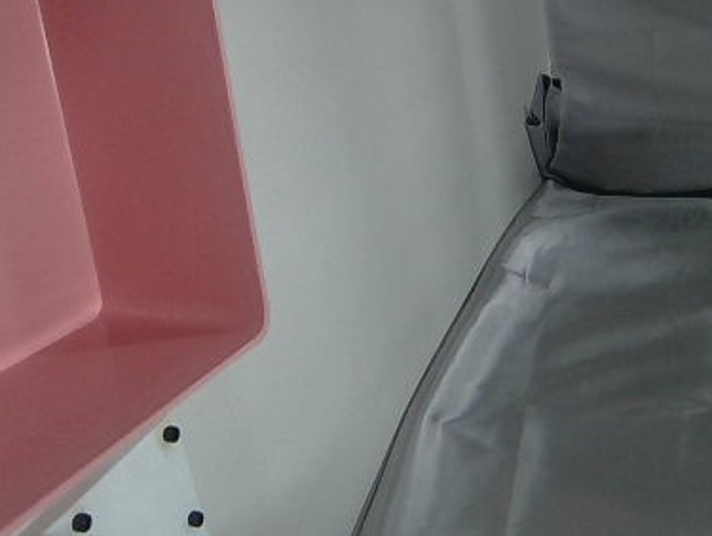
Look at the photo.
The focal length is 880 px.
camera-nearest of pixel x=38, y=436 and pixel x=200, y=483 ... pixel x=38, y=436
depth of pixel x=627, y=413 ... 89.5 cm
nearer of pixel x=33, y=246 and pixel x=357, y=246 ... pixel x=33, y=246
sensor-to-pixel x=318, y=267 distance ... 69.9 cm
